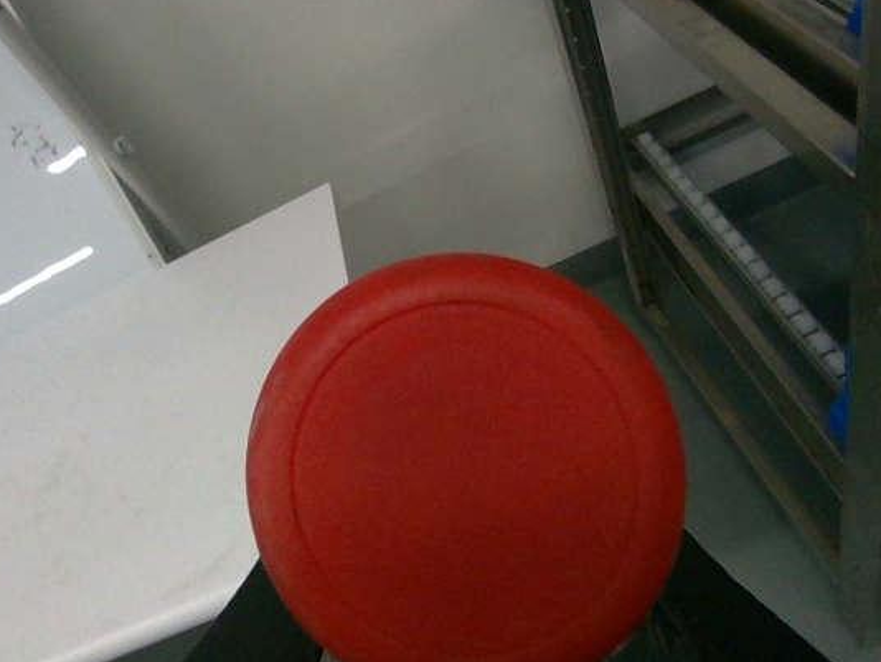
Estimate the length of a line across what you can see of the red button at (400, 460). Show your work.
Physical span ≈ 4.3 cm
Endpoints: (246, 460), (685, 460)
Span in pixels = 685 − 246 = 439 px
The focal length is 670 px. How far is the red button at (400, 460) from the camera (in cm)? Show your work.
Depth = focal length × physical span / span in pixels = 670 × 4.3 / 439 = 6.6 cm
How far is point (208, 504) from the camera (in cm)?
53.0
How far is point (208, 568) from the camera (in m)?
0.486
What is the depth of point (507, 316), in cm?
6.4
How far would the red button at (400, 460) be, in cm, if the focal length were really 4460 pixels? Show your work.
Depth = focal length × physical span / span in pixels = 4460 × 4.3 / 439 = 43.7 cm
